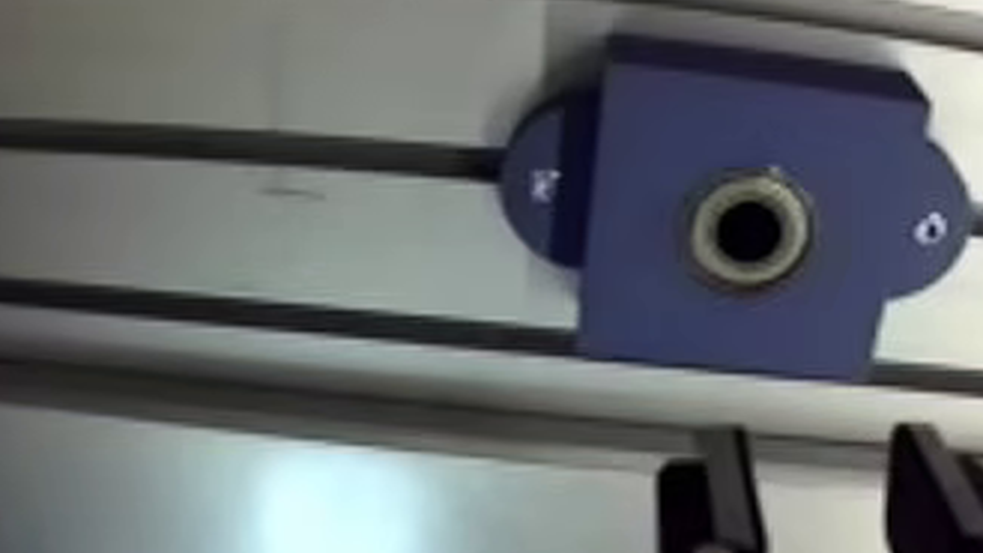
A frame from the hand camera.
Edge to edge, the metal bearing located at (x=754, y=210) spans 2.9cm.
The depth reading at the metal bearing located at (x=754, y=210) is 26.6cm.
